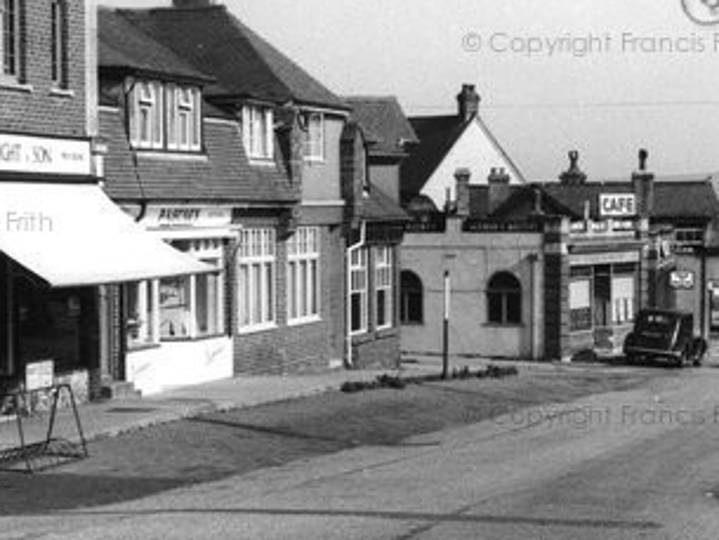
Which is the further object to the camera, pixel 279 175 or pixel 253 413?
pixel 279 175

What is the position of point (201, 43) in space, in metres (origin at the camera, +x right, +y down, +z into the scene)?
(-3.72, -5.33, 35.29)

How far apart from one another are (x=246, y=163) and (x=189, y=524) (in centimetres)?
1845

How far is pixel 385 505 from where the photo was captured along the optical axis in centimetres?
1530

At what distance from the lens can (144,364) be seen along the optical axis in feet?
90.9

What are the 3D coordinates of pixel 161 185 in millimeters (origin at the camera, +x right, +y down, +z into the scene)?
(-3651, -1564, 27697)

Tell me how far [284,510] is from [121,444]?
691cm

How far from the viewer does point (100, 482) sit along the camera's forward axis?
17988 millimetres

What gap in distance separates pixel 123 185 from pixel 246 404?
4423 mm

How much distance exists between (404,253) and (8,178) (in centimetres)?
2979

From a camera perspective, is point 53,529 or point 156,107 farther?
point 156,107

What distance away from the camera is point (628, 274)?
5797cm

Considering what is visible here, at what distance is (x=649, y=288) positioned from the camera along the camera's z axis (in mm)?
60295

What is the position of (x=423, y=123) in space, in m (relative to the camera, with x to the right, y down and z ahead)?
(3.00, -6.90, 71.32)

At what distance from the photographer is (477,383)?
36309mm

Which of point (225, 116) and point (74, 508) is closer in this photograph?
point (74, 508)

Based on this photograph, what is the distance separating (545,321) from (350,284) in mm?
14626

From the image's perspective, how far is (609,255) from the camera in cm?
5543

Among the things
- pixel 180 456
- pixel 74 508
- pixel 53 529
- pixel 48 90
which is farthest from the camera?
pixel 48 90

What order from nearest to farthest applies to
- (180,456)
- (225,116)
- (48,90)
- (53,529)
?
(53,529), (180,456), (48,90), (225,116)

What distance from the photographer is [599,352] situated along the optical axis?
5420 centimetres

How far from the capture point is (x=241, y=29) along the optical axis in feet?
117

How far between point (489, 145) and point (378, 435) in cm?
4688
